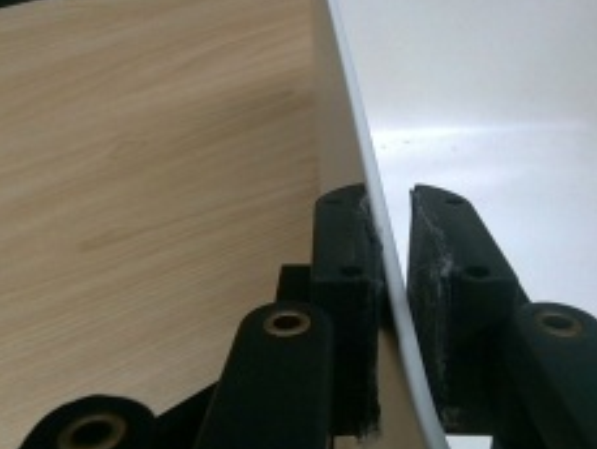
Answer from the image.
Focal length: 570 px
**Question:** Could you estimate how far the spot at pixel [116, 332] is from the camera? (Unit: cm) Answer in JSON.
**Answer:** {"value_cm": 24.3}

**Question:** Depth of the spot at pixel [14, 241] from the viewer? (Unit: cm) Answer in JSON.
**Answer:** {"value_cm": 27.8}

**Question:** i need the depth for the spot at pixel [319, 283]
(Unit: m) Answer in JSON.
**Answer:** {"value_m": 0.078}

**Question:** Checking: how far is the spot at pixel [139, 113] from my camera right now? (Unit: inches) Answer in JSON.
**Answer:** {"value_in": 13.3}

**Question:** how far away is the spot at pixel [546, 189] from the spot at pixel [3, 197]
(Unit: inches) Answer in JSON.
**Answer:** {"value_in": 10.8}

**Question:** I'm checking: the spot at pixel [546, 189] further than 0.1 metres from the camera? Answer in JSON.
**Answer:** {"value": true}

